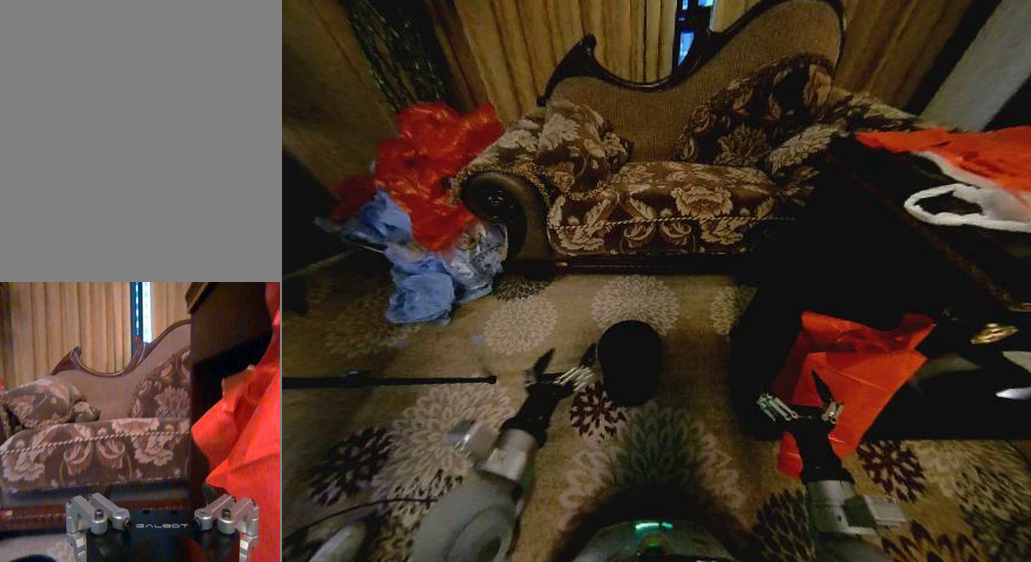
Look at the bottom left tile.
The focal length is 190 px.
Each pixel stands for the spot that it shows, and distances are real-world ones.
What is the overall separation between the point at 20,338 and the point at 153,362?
65.65 inches

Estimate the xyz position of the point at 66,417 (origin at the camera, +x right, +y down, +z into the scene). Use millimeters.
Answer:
(-441, -22, 1159)

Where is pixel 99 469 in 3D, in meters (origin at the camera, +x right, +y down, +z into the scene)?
(-0.187, 0.164, 0.887)

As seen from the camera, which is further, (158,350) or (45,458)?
(158,350)

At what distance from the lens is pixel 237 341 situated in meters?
0.333

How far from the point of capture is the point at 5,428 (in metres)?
0.986

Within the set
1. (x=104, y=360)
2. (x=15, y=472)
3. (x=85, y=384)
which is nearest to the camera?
(x=15, y=472)

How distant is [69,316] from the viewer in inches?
90.51

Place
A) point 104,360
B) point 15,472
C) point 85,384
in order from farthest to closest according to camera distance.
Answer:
point 104,360
point 85,384
point 15,472

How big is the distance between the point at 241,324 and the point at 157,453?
631mm

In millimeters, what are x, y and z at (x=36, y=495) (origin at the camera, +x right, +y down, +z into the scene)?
(-524, 281, 969)

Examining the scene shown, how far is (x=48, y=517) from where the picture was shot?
0.983 m

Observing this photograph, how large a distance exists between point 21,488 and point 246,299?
100.3cm

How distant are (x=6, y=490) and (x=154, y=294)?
2158 millimetres

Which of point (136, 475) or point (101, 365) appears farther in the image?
point (101, 365)

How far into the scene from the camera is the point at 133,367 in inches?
72.89

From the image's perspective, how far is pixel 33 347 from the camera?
2.347 meters

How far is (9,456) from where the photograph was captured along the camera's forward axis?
2.893 ft

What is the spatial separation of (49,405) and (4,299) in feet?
6.216

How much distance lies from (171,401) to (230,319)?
3.734 feet

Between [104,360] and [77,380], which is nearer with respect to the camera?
[77,380]

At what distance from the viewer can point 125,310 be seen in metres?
2.292

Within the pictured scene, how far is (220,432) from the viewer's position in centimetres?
27.3
